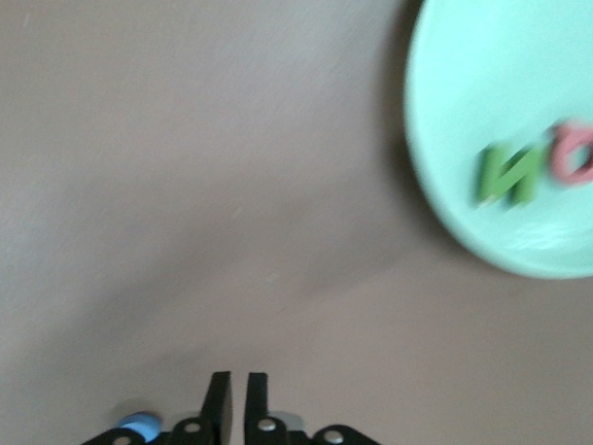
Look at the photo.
**Which way should you move, and how far in each direction, so you point directly at the red letter at 578,155?
1: 18.2cm to the left, 10.4cm up 2: 18.2cm to the right, 10.4cm down 3: 18.2cm to the right, 10.4cm up 4: 18.2cm to the left, 10.4cm down**
3

**sideways + vertical offset from gripper axis to the mint green plate at 510,93
1: 13.9cm to the right, 13.5cm up 2: 13.9cm to the left, 13.5cm up 3: 13.9cm to the left, 13.5cm down 4: 13.9cm to the right, 13.5cm down**
1

**If the hand keeps moving straight where it points, how far until the fingertips are level with the red letter at 578,155?
1: 6.3cm 2: 28.7cm 3: 61.3cm 4: 13.4cm**
1

**Where along the depth axis is the mint green plate at 510,93, counting from the camera?
1: 68.5cm 2: 20.6cm 3: 37.6cm**
2

